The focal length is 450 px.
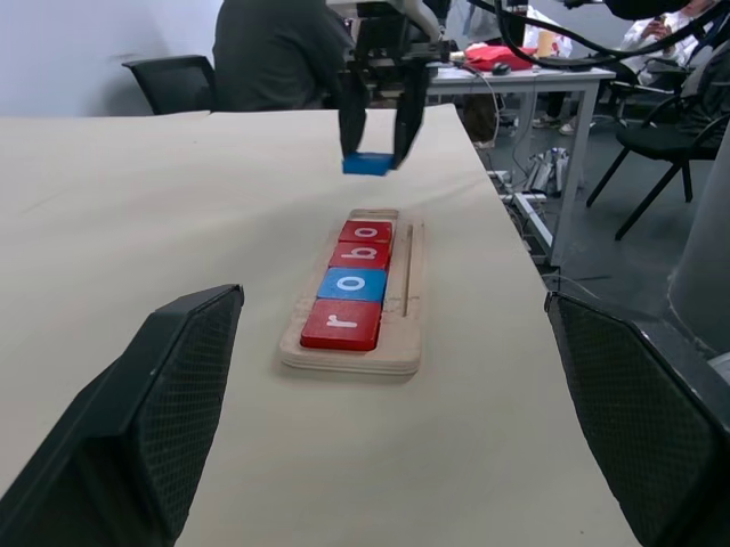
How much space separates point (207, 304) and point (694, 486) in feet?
0.27

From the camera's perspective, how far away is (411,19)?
296mm

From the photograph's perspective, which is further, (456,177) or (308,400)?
(456,177)

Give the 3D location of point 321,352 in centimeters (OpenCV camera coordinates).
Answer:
(-2.0, 3.5, 20.6)

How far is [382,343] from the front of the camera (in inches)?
8.12

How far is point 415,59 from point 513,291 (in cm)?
17.3

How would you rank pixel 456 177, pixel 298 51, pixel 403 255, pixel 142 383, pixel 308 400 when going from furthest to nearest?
pixel 298 51
pixel 456 177
pixel 403 255
pixel 308 400
pixel 142 383

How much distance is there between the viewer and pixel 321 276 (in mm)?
264

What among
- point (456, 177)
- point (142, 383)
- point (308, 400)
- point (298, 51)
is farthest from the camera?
point (298, 51)

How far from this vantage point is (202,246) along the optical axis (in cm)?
33.3

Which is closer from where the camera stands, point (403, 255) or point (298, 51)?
point (403, 255)

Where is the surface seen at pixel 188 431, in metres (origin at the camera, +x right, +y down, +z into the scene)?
(-0.028, 0.025, 0.072)

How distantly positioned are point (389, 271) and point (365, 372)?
7.6cm

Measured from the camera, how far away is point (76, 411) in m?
0.06

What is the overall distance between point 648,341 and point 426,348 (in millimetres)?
159

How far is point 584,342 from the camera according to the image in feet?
0.28

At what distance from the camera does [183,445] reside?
7.0cm

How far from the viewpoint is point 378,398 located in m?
0.20

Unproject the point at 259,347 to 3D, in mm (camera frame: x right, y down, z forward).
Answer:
(-54, 36, 232)

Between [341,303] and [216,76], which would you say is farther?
[216,76]

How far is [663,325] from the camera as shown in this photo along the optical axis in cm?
7.4

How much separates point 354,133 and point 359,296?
0.598ft

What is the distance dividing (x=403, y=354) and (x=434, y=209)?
0.666ft
